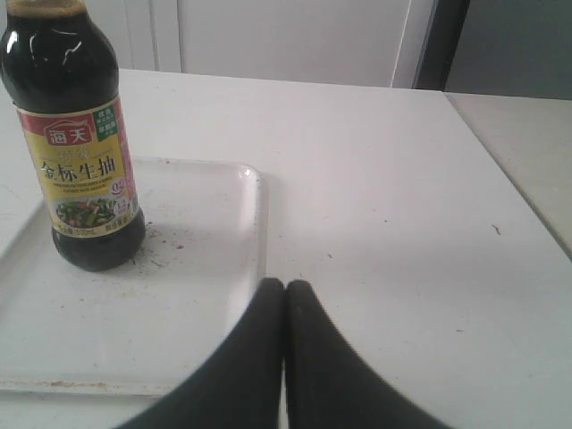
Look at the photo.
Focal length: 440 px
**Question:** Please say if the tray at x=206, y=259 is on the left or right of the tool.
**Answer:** left

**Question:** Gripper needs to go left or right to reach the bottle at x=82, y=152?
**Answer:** left

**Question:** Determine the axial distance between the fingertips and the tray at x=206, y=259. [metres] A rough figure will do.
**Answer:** 0.22 metres

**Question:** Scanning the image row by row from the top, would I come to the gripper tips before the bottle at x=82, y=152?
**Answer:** no

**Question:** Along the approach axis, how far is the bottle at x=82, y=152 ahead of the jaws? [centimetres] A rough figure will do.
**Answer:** 18 centimetres

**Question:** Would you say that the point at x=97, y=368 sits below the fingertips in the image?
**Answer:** yes

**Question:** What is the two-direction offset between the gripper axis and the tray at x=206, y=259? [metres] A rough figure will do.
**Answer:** left 0.06 metres, down 0.10 metres

